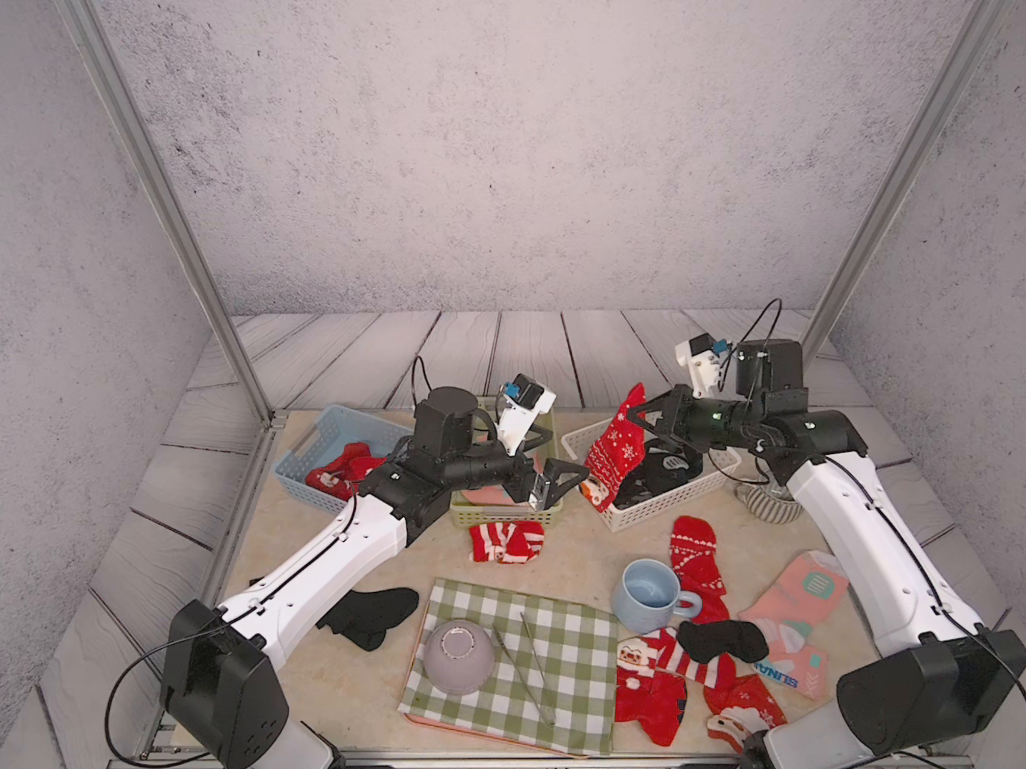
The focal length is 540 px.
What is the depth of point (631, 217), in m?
0.940
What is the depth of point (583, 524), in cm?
103.8
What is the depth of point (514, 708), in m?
0.817
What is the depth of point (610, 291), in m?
1.051
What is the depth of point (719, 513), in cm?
105.6
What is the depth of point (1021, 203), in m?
0.686
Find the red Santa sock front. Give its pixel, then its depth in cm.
(736, 702), 80.6 cm
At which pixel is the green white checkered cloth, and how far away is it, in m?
(553, 678), 0.850 m
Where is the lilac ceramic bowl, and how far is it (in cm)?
(459, 653), 81.0 cm
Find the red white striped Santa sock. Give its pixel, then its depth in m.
(704, 641), 0.876 m
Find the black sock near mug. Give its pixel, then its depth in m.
(746, 640), 0.858 m
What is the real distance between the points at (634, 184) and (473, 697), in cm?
86.6
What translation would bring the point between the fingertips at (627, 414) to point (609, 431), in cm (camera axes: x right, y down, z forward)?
-1.8, 2.3, 3.6
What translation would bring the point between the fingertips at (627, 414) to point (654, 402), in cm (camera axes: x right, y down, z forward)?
2.5, -1.4, -3.9
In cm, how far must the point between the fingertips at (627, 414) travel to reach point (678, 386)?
10.7
